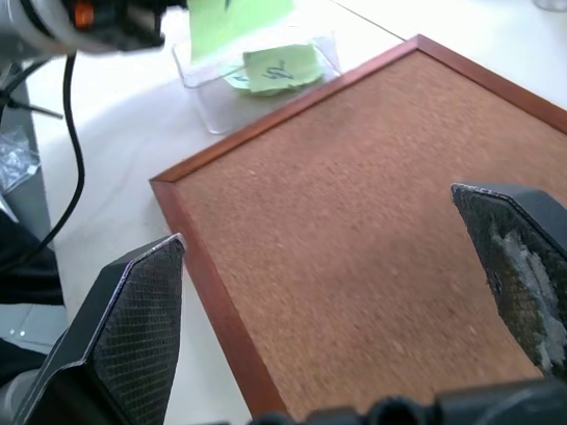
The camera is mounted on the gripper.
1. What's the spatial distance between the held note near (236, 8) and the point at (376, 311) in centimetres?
Around 17.8 centimeters
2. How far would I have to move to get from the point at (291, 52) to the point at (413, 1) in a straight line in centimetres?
Around 17.1 centimeters
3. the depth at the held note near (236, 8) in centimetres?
Around 17.8 centimeters
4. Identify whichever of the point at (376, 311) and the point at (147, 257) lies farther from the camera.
The point at (376, 311)
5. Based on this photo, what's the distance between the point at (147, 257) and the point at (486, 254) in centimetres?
Around 7.2 centimeters
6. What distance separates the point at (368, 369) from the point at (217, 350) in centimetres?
Around 9.1 centimeters
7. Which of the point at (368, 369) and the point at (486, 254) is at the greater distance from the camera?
The point at (368, 369)
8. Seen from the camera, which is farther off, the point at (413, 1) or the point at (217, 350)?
The point at (413, 1)
